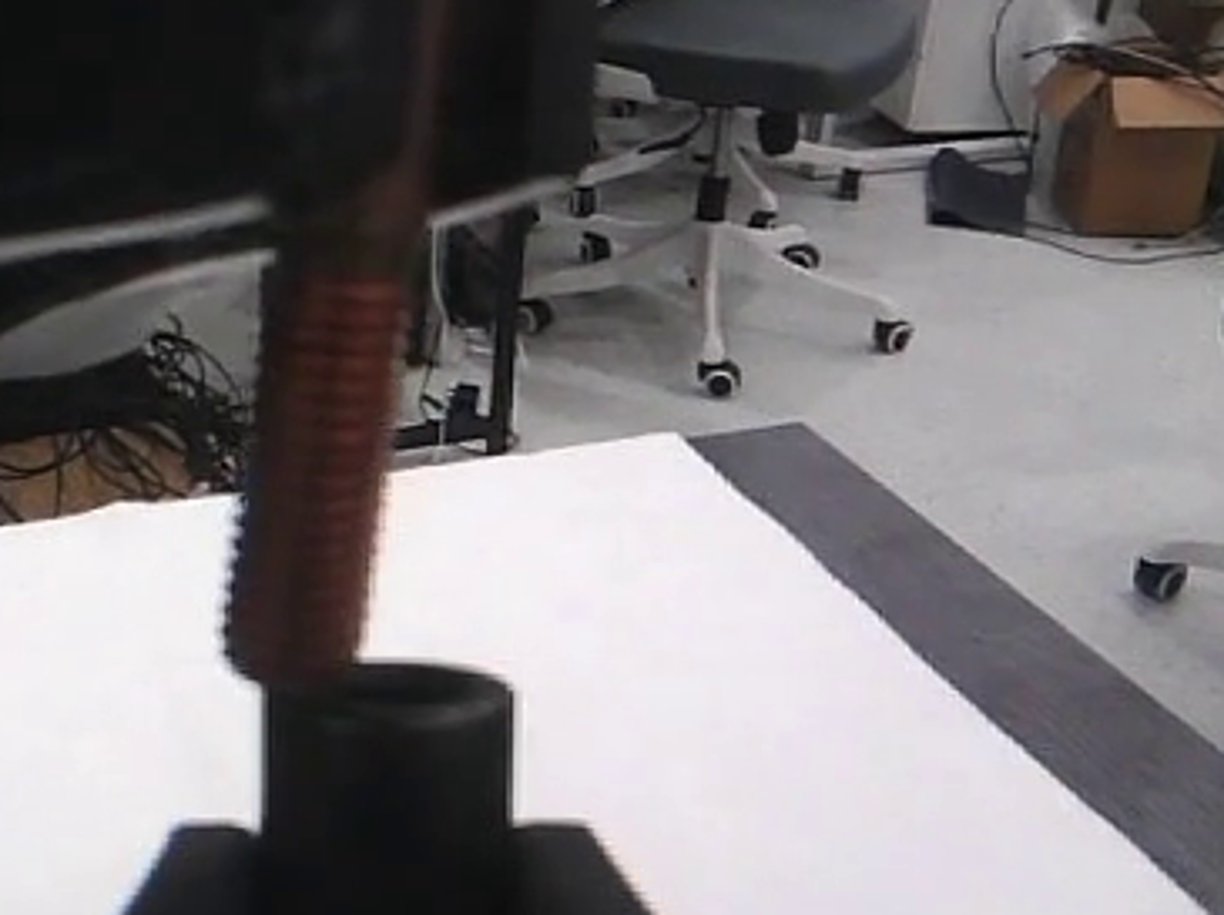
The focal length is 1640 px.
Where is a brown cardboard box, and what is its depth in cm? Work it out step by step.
Pixel: (1135, 142)
Endpoints: (1117, 234), (1141, 79)
Span in the image = sqrt((1141 - 1117)^2 + (234 - 79)^2) = 157 px
Real span ≈ 29.1 cm
Distance = focal length * real span / span in the image = 1640 * 29.1 / 157 = 304.0 cm
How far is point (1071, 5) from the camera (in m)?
3.335
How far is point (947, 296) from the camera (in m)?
2.873
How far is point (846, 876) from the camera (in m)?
0.557
